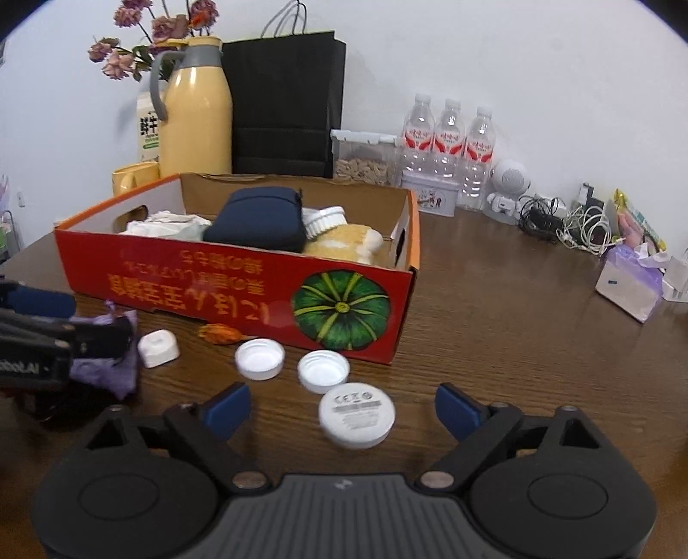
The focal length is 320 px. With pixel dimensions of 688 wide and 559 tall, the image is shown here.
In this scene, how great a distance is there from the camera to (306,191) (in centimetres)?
37.5

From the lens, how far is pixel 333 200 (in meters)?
0.376

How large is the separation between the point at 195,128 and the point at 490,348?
52.6cm

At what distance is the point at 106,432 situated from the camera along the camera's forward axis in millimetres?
67

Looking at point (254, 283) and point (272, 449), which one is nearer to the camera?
point (272, 449)

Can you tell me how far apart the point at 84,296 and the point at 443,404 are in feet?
1.061

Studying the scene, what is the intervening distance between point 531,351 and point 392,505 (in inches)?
9.34

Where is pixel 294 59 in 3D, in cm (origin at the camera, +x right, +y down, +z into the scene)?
(-9.3, -45.8, 44.7)

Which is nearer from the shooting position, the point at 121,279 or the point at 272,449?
the point at 272,449

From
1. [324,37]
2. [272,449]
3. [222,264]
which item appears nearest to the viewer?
[272,449]

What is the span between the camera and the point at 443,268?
1.154 feet

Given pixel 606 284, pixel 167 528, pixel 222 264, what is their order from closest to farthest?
pixel 167 528 → pixel 222 264 → pixel 606 284

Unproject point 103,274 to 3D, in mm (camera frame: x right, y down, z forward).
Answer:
(-205, -30, 213)

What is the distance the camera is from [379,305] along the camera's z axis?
0.182m

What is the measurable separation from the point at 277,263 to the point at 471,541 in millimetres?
164

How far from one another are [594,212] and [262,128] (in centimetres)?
70.7

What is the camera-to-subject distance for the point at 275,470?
0.140 m

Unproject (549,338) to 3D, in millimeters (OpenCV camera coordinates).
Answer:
(189, 26, 253)

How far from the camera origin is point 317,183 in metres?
0.367

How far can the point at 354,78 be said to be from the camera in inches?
21.29

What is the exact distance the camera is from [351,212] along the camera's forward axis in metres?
0.381

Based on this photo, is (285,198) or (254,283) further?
(285,198)

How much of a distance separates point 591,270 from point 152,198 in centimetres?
68.5
